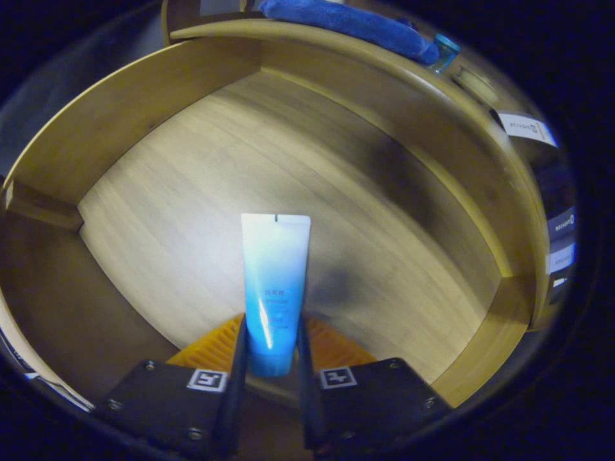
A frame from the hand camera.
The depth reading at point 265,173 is 17.9 centimeters.
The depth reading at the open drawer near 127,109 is 10.6 centimeters.
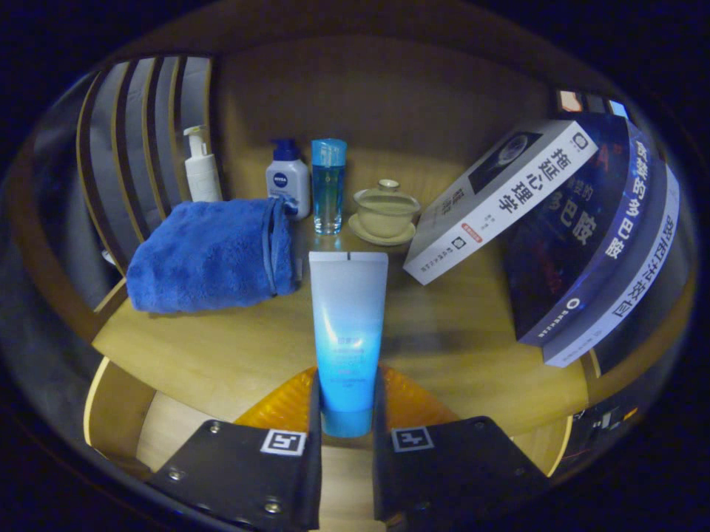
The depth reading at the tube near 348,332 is 10.6 centimeters.
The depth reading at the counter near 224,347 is 16.7 centimeters.
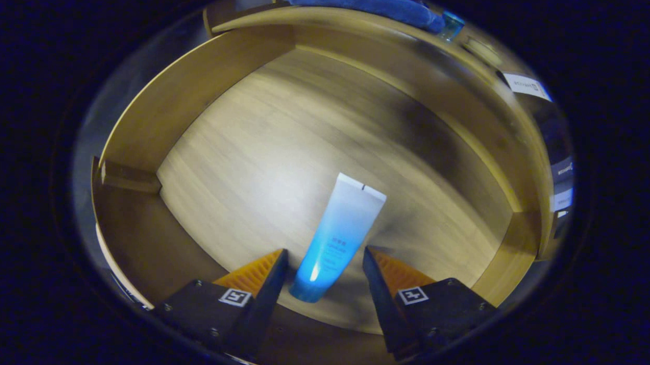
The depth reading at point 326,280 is 12.5 centimeters.
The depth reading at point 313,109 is 17.7 centimeters.
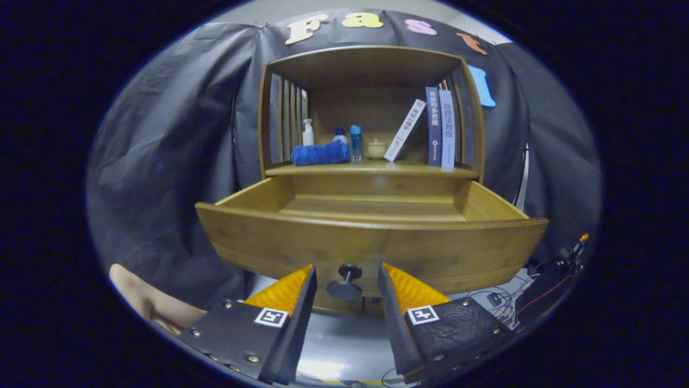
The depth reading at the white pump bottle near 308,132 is 60.7 centimeters.
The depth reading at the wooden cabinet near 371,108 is 62.4 centimeters.
